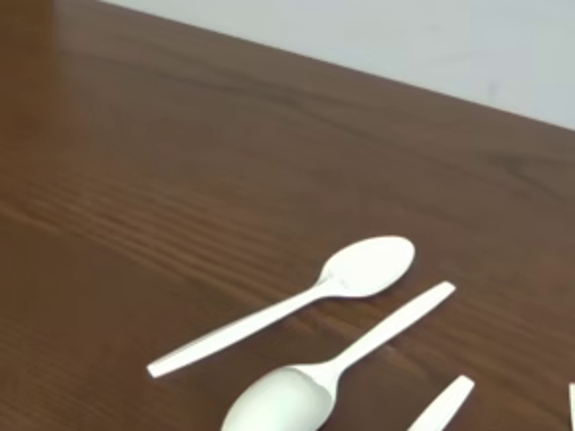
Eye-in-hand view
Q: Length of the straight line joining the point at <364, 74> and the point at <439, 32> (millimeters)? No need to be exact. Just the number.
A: 82
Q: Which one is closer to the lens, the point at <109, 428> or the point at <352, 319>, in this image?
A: point at <109, 428>
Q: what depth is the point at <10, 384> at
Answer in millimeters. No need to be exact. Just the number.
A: 288
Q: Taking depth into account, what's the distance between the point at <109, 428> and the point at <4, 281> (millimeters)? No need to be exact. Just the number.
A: 112
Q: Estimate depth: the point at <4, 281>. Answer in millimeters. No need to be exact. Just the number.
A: 340
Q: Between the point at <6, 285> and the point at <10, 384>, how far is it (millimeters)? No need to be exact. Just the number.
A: 68
